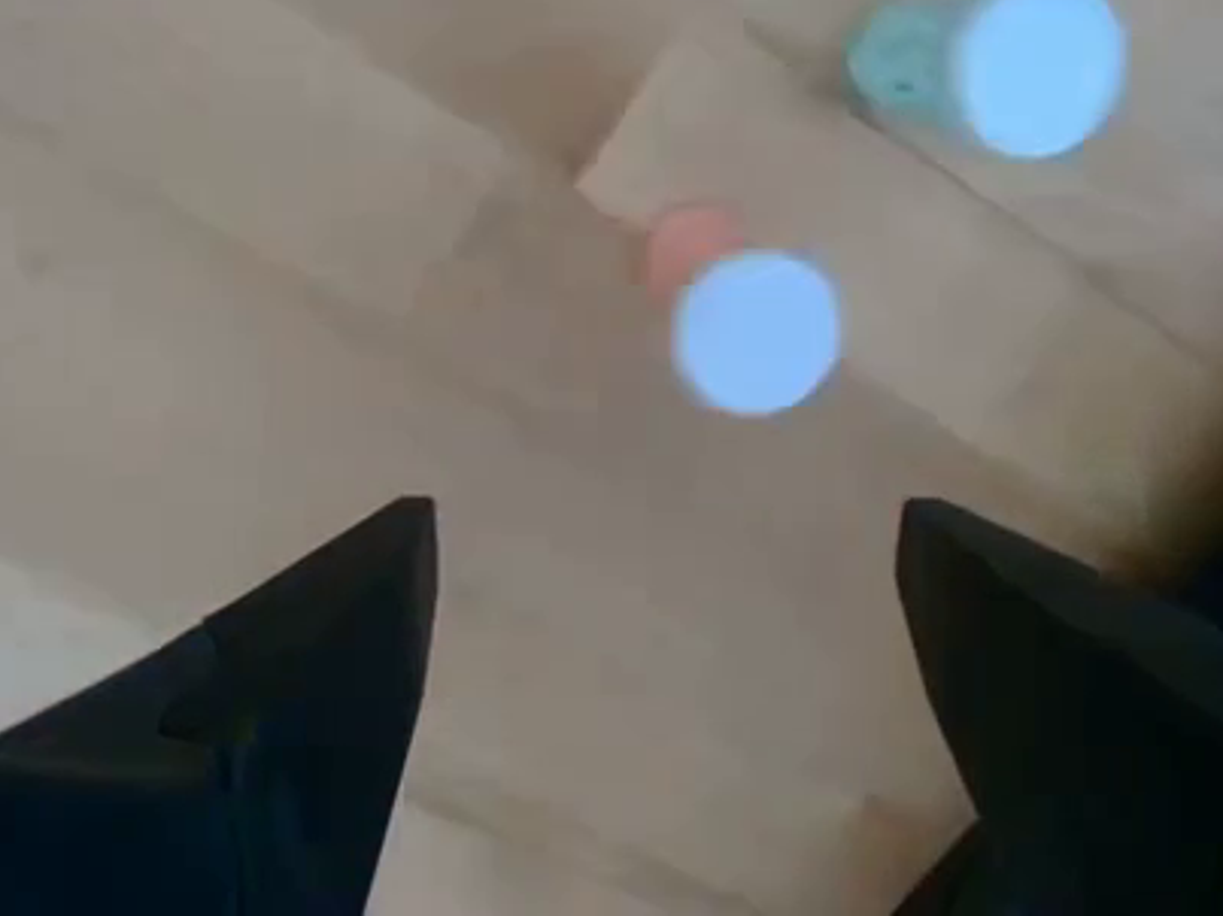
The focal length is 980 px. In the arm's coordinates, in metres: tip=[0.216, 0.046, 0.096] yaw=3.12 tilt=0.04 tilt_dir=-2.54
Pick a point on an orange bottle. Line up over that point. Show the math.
Orange bottle: at (745, 316)
Spot straight below the gripper: (631, 276)
Offset right in the image ≈ 0.014 m
Offset up in the image ≈ 0.009 m (as if seen from straight overhead; perspective puts the point's pixel below the landing spot)
Image right, in the arm's axes = (cos(yaw), sin(yaw)) = (cos(3.12), sin(3.12)) = (-1.000, 0.022)
Image up, in the arm's axes = (-sin(yaw), cos(yaw)) = (-0.022, -1.000)
Move = offset right × image right + offset up × image up = 0.014 × (-1.000, 0.022) + 0.009 × (-0.022, -1.000) = (-0.014, -0.009) m
New position = tip + move = (0.216, 0.046) + (-0.014, -0.009) = (0.202, 0.037) m
Distance to move = √((-0.014)² + (-0.009)²) = 0.017 m
Lined up to begin with (within 0.02 m)? 0.017 < 0.02, so yes
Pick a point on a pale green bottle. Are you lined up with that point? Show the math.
Pale green bottle: at (1002, 62)
Spot straight below the gripper: (631, 276)
Offset right in the image ≈ 0.049 m
Offset up in the image ≈ 0.047 m
Image right, in the arm's axes = (cos(yaw), sin(yaw)) = (cos(3.12), sin(3.12)) = (-1.000, 0.022)
Image up, in the arm's axes = (-sin(yaw), cos(yaw)) = (-0.022, -1.000)
Move = offset right × image right + offset up × image up = 0.049 × (-1.000, 0.022) + 0.047 × (-0.022, -1.000) = (-0.050, -0.046) m
New position = tip + move = (0.216, 0.046) + (-0.050, -0.046) = (0.166, 0.000) m
Distance to move = √((-0.050)² + (-0.046)²) = 0.068 m
Lined up (within 0.02 m)? 0.068 ≥ 0.02, so no
